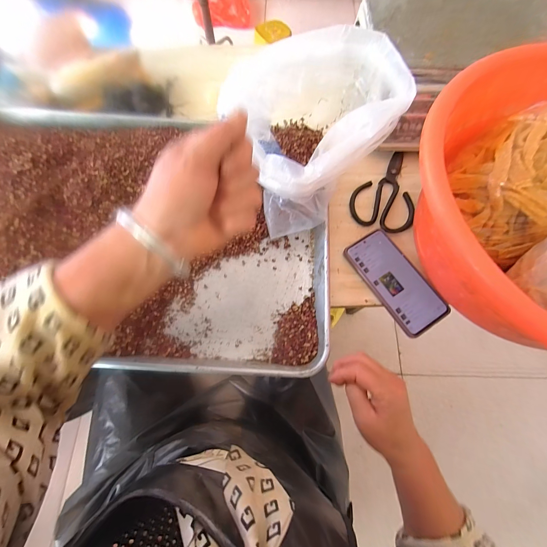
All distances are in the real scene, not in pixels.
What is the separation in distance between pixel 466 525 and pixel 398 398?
155 millimetres

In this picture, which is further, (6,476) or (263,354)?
(263,354)

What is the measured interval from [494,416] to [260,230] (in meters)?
1.244

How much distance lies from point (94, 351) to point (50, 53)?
697 mm

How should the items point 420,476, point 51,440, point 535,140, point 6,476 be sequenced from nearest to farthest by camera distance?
point 6,476
point 51,440
point 420,476
point 535,140

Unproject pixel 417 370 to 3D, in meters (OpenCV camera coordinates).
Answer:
(0.578, 0.389, 1.073)

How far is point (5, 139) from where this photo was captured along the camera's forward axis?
40.6 cm

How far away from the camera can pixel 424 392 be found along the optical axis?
105.2 centimetres

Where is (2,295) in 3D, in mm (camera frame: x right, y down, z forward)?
(-206, 17, 204)

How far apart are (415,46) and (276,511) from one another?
683 millimetres

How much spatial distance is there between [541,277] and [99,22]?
2793mm

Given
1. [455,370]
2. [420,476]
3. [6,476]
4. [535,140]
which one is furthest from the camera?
[455,370]

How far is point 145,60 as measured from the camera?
53.4 centimetres

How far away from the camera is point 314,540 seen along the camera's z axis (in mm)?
216

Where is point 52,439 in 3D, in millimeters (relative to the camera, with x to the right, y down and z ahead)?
(-207, 156, 251)

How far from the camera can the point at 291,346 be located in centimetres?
36.9

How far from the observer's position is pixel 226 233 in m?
0.225

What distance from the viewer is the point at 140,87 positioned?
20.04 inches

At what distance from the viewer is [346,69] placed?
1.338 ft

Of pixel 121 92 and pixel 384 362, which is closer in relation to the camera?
pixel 121 92

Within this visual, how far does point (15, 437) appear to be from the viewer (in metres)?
0.203

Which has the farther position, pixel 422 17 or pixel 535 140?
pixel 422 17

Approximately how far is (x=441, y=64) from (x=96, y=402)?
84.3cm
